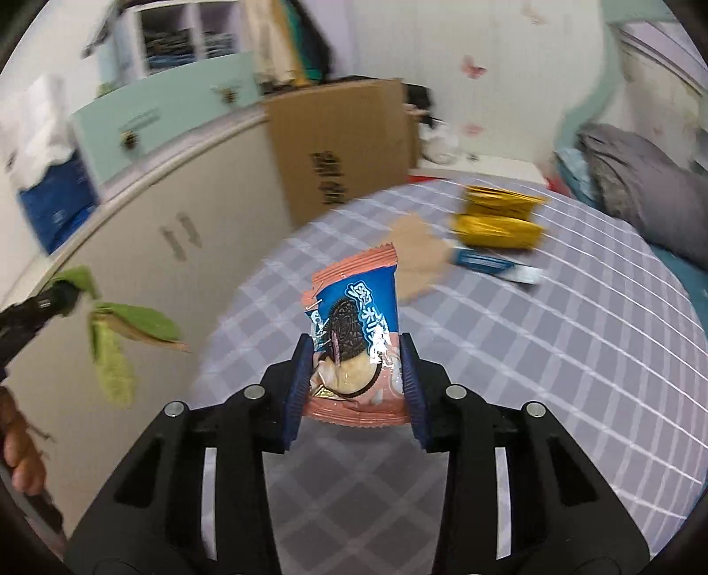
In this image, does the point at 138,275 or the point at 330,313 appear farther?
the point at 138,275

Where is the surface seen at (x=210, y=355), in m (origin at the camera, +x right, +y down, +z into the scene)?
(-0.125, 0.071, 0.203)

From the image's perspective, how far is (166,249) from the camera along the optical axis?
0.62 meters

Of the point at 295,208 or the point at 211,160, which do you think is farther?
the point at 295,208

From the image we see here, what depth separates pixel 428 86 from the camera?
114.3cm

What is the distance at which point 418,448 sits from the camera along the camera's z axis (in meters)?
0.14

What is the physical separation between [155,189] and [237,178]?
12.60 inches

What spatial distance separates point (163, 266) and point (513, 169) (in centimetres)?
149.7

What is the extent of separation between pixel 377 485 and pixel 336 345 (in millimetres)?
97

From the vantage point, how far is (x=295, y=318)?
224 mm

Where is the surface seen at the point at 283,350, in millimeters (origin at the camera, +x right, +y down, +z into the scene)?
(-56, 60, 202)

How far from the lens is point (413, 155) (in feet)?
3.81

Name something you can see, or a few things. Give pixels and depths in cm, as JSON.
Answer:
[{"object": "checked bedsheet", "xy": [531, 354], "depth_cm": 16.7}, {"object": "blue wrapper", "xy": [491, 263], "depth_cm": 22.6}]

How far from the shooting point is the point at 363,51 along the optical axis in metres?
1.10

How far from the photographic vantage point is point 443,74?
1066mm

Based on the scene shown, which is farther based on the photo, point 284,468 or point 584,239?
point 584,239

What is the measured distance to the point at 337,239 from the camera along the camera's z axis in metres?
0.30

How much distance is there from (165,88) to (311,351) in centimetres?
91.3
